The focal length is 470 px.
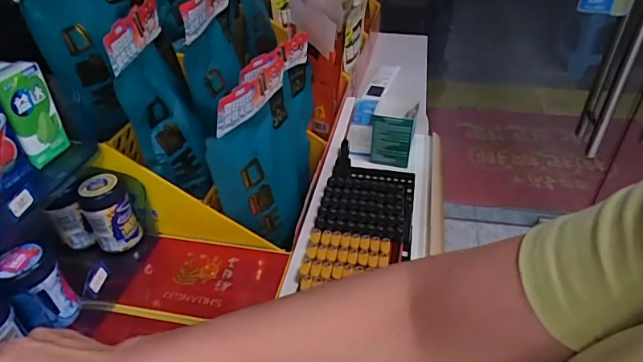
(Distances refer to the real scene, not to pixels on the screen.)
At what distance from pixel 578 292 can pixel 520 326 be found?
0.04 meters

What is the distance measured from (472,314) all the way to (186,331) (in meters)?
0.20

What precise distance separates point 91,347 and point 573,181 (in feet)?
7.84

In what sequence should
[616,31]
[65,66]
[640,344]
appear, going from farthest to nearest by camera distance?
[616,31]
[65,66]
[640,344]

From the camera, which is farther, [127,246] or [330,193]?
[330,193]

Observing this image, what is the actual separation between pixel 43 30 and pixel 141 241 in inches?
9.69

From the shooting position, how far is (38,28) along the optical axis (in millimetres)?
474

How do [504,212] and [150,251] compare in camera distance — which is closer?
[150,251]

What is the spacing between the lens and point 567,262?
0.791 feet

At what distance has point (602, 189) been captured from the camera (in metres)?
2.27

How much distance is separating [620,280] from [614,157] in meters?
2.34

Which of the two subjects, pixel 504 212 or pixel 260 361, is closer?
pixel 260 361

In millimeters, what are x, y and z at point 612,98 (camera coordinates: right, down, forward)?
(1112, -317, 1778)

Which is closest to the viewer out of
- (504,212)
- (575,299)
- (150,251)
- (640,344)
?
(640,344)

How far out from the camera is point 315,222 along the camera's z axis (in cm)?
56.5

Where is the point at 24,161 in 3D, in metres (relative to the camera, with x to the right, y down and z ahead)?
(-0.286, -0.019, 0.454)

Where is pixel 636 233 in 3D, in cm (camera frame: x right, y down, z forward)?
(14.7, 2.4, 21.6)

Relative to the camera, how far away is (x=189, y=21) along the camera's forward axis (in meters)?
0.53

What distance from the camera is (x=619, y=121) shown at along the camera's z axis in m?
2.05

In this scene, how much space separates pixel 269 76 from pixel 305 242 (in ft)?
0.66

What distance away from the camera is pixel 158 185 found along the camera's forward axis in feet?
1.73

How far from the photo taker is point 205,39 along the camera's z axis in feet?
1.93

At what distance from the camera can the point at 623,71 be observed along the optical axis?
67.92 inches
